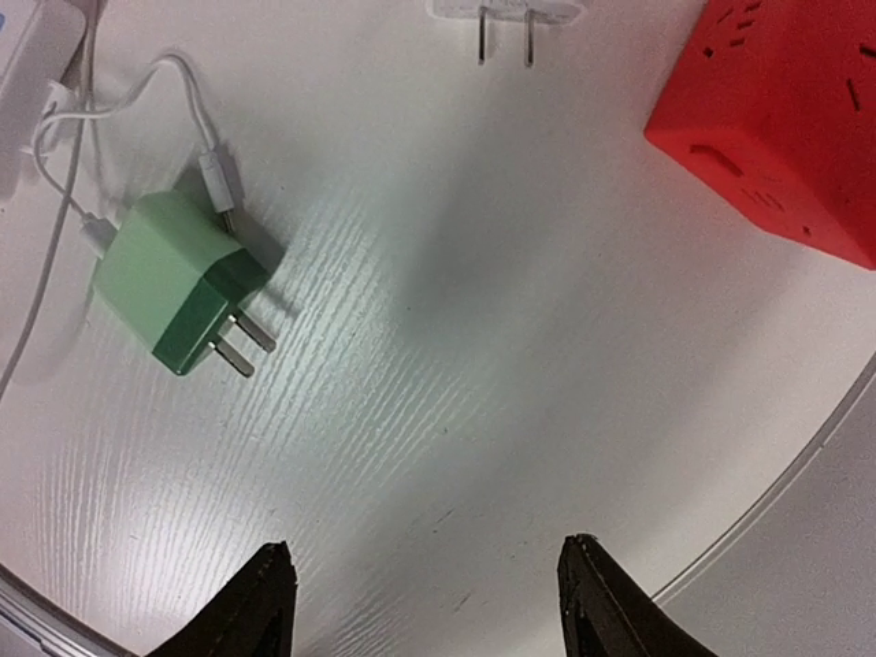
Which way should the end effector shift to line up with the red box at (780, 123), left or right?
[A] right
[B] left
A
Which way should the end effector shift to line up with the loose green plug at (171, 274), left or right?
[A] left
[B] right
A
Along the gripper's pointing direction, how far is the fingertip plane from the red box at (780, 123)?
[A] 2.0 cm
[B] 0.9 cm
A
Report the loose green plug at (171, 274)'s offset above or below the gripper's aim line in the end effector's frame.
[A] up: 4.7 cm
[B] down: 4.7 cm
A
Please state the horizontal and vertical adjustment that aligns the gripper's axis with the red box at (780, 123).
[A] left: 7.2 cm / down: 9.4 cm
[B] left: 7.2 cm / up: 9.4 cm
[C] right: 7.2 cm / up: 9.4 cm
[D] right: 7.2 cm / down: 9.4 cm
C
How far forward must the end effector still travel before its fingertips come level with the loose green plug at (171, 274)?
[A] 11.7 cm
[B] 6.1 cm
B
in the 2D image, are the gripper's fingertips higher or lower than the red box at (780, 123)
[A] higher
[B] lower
B
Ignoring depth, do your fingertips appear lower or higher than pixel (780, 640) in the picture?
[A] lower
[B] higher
B
